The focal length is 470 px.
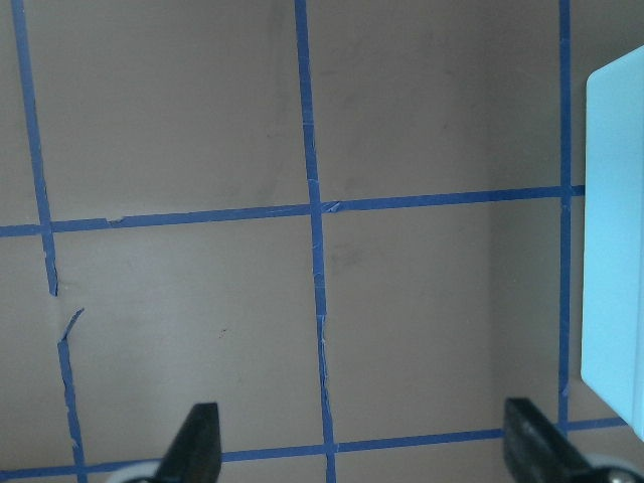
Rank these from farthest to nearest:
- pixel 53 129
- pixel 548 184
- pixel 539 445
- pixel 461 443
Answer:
pixel 461 443 → pixel 548 184 → pixel 53 129 → pixel 539 445

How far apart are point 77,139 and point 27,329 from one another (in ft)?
0.606

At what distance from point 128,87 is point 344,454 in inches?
15.91

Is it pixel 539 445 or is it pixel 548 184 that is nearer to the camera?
pixel 539 445

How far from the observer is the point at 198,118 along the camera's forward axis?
0.415m

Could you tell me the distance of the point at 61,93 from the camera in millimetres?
406

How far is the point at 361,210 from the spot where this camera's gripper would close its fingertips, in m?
0.287

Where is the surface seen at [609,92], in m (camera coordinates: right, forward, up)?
(0.237, 0.391, 0.124)

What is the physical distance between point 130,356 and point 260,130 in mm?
247

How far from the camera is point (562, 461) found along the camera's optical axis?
0.361 ft

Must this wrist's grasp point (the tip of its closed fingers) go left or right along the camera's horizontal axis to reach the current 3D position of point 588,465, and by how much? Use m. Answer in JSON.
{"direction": "right", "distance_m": 0.052}

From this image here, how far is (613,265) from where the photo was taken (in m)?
0.397

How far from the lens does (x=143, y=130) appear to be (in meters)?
0.414

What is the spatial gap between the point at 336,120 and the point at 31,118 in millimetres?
269

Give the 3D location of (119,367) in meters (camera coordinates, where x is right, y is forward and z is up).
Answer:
(-0.200, 0.444, -0.124)

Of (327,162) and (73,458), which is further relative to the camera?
(73,458)

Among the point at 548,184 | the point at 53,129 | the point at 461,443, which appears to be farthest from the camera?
the point at 461,443

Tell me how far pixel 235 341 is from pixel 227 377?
3.8cm

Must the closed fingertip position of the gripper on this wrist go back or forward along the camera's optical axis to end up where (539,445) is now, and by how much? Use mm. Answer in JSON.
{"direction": "back", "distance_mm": 39}

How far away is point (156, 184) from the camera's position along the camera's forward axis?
0.421 meters

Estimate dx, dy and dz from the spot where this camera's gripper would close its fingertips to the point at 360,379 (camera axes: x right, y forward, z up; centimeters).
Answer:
(2.1, 29.7, -7.9)

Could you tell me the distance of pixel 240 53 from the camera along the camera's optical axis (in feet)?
1.340

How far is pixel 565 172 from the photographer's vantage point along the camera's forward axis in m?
0.436

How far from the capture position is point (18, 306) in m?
0.431

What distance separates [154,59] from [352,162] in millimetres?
196

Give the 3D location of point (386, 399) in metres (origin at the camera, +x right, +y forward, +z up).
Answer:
(0.058, 0.461, -0.160)
